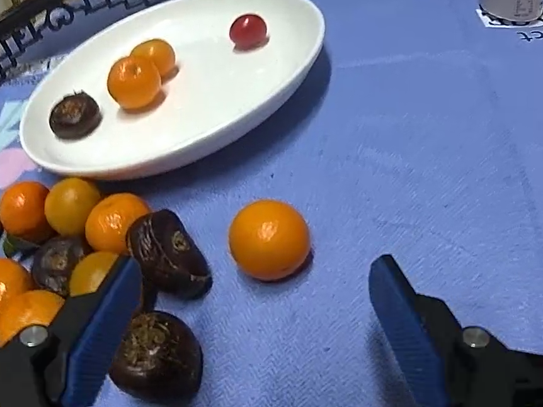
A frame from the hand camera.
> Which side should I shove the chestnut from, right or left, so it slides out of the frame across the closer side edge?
Right.
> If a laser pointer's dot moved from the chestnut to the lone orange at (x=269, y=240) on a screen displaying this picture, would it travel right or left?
Right.
